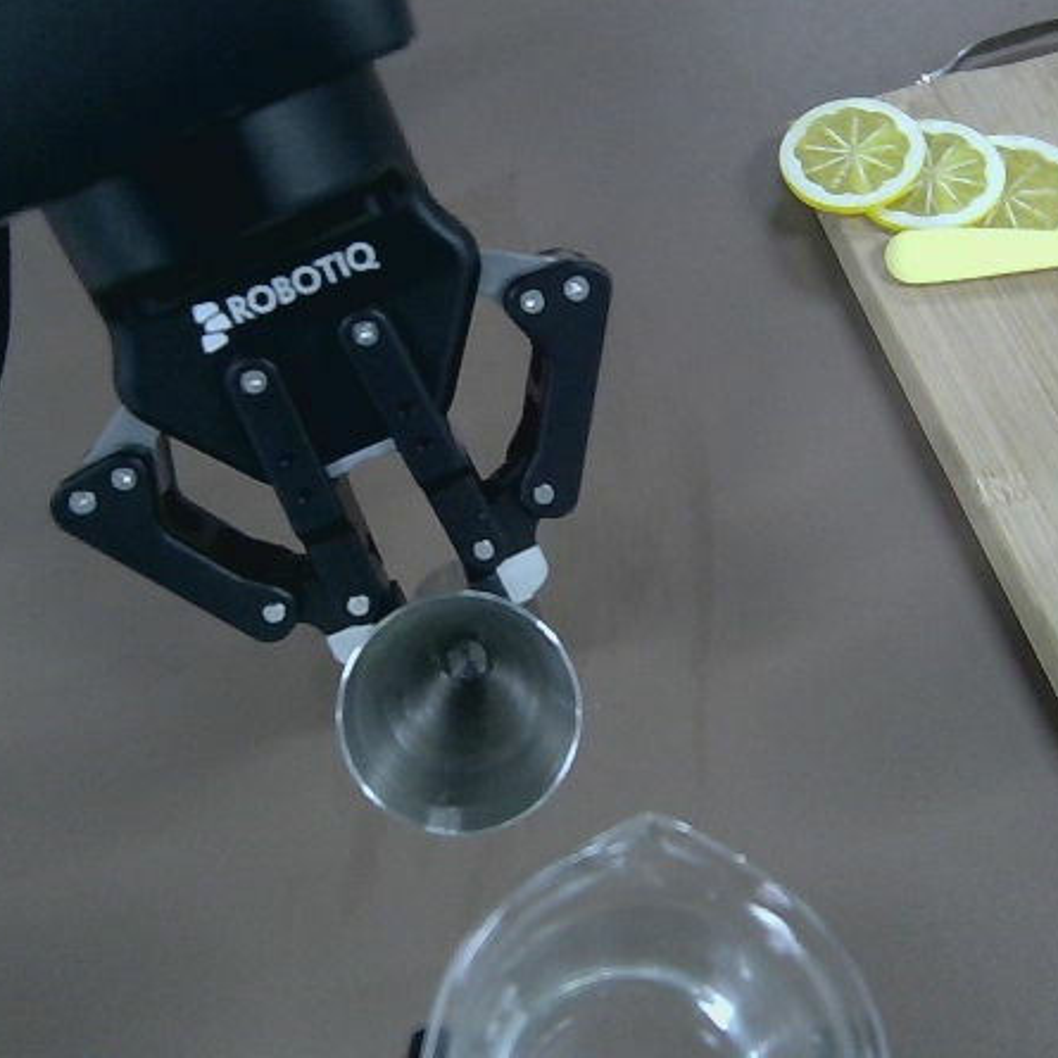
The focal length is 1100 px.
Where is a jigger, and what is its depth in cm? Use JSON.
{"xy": [457, 719], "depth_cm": 24.6}
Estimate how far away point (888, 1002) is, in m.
0.34
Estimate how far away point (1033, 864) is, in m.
0.36
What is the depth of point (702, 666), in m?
0.39
